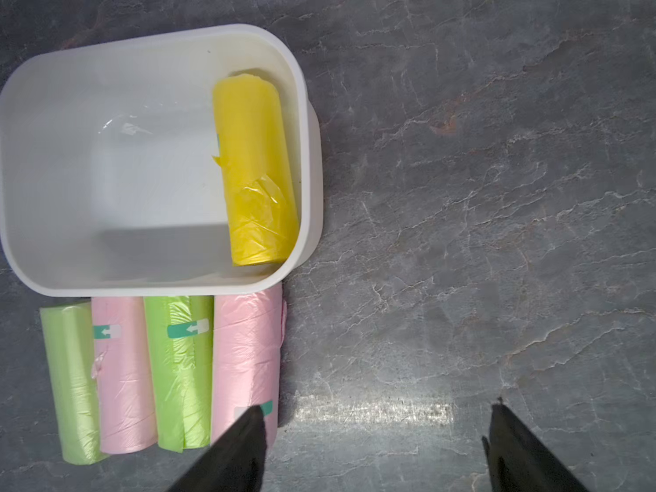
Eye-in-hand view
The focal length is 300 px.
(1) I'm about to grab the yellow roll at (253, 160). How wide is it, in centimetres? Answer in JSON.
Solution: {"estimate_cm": 4.8}
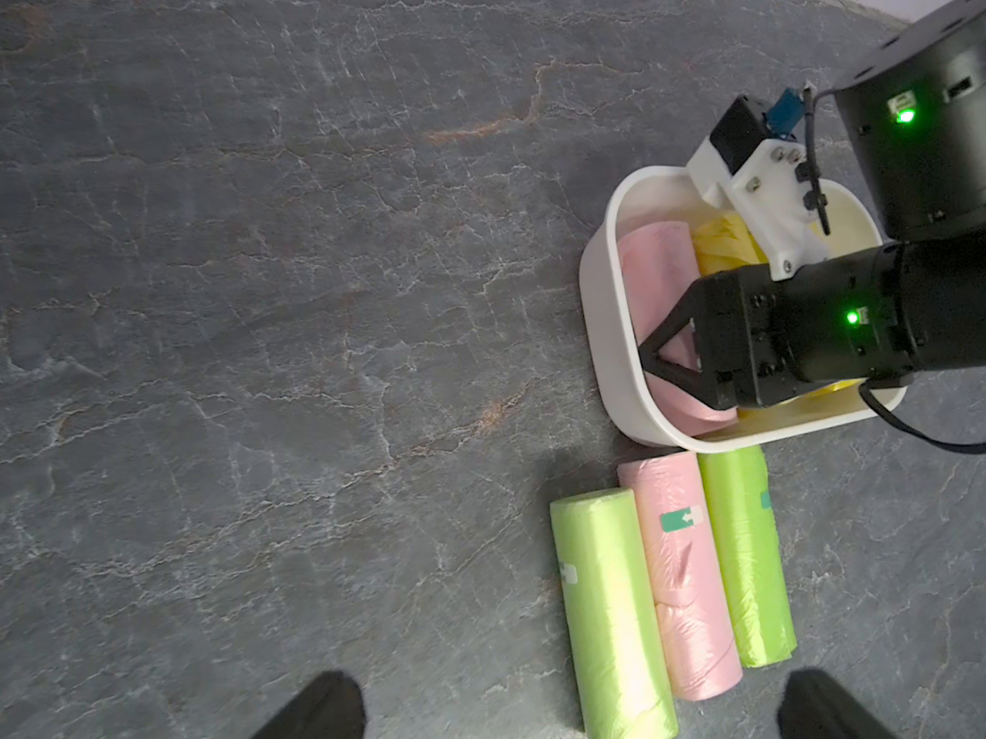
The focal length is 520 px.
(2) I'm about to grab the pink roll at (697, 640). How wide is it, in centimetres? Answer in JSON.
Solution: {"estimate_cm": 4.2}
